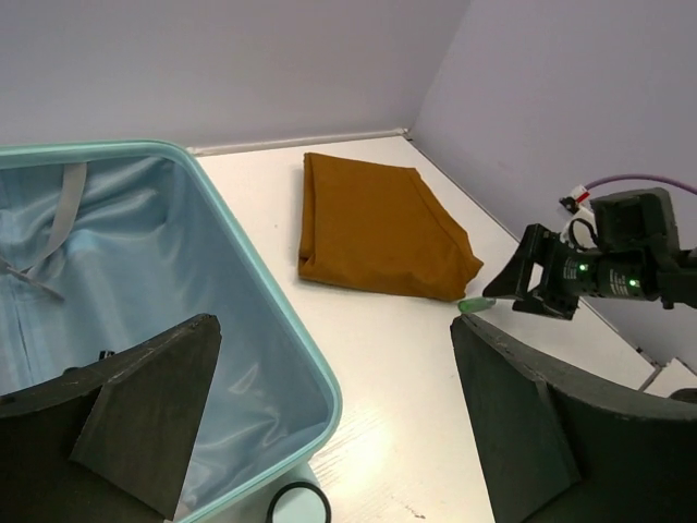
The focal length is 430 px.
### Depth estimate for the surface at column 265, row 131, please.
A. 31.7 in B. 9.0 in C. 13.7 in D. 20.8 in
A.

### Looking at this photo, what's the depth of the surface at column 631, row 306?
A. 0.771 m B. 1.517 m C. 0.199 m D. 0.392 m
A.

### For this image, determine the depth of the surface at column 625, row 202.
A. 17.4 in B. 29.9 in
A.

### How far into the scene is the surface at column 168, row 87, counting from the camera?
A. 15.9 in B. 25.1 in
B.

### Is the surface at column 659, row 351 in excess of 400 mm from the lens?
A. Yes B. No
A.

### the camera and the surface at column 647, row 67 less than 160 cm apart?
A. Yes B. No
A.

